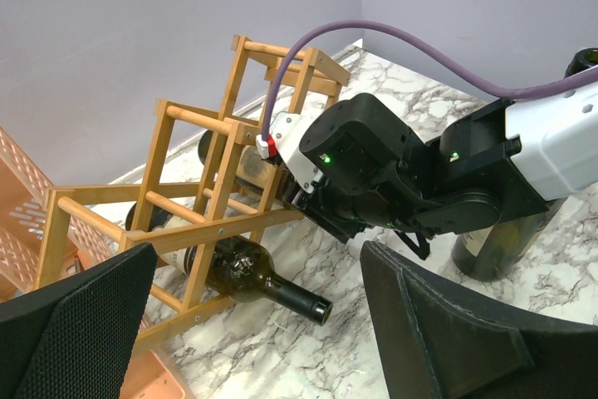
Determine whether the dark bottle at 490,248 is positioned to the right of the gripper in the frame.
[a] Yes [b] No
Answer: a
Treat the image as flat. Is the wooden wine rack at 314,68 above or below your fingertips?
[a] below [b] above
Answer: b
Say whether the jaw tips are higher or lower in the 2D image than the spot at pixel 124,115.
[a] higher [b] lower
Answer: b
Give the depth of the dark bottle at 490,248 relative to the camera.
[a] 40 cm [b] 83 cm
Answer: a
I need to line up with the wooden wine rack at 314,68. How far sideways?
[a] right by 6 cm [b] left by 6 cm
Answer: a
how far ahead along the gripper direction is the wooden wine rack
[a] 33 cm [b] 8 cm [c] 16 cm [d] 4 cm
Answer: a
